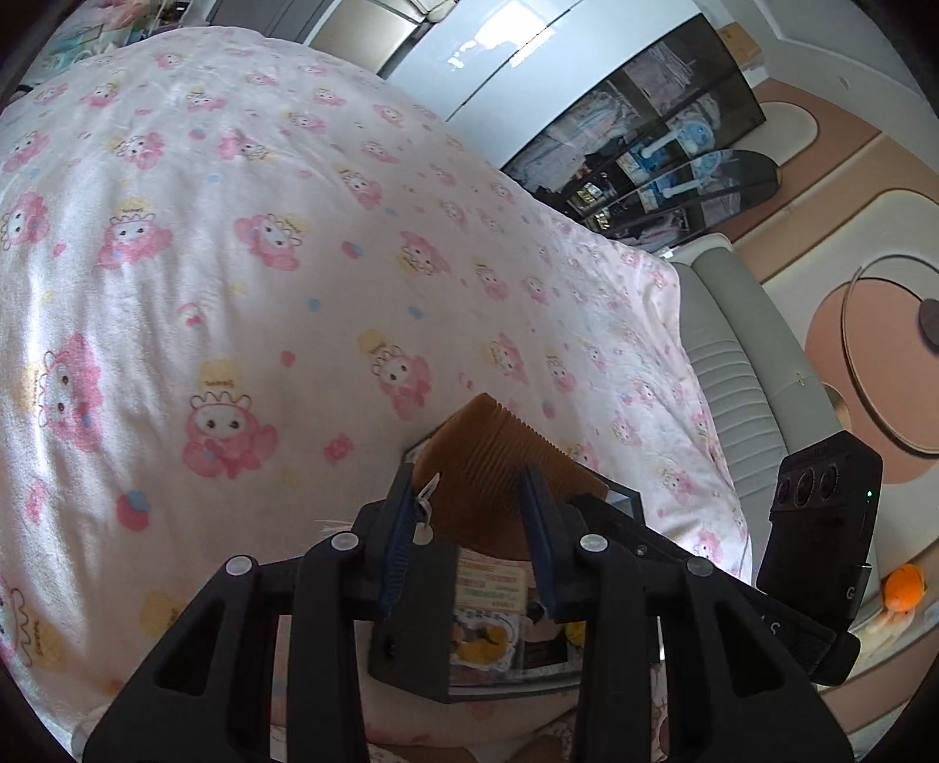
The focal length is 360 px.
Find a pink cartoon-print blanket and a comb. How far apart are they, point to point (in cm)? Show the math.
Pink cartoon-print blanket: pixel (259, 271), depth ≈ 31.1 cm
Comb: pixel (480, 451), depth ≈ 12.1 cm
Offset across the image ≈ 25.6 cm
Depth offset = 31.1 - 12.1 = 19.0 cm
Distance = sqrt(offset across the image^2 + depth offset^2) = sqrt(25.6^2 + 19.0^2) = 31.9 cm
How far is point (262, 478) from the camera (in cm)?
24.2
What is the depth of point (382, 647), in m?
0.22
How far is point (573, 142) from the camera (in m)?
1.55
